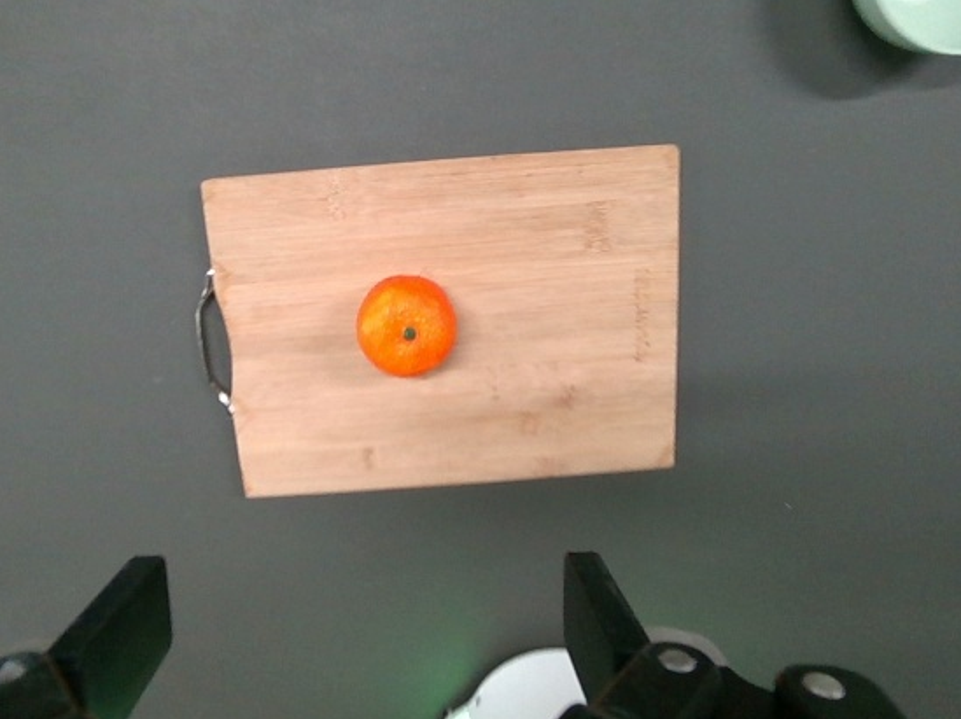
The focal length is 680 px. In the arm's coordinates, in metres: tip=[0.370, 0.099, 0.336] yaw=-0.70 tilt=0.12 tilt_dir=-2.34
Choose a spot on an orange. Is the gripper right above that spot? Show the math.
Orange: at (403, 321)
Spot straight below the gripper: (398, 349)
Gap right in the picture ≈ 0.004 m
Gap up in the picture ≈ 0.019 m
Picture right, in the arm's axes = (cos(yaw), sin(yaw)) = (cos(-0.70), sin(-0.70)) = (0.765, -0.644)
Picture up, in the arm's axes = (-sin(yaw), cos(yaw)) = (0.644, 0.765)
Move = gap right × picture right + gap up × picture up = 0.004 × (0.765, -0.644) + 0.019 × (0.644, 0.765) = (0.015, 0.012) m
Target = tip + move = (0.370, 0.099) + (0.015, 0.012) = (0.385, 0.111) m
Length of the move = √(0.015² + 0.012²) = 0.019 m
Lined up (within 0.02 m)? 0.019 < 0.02, so yes
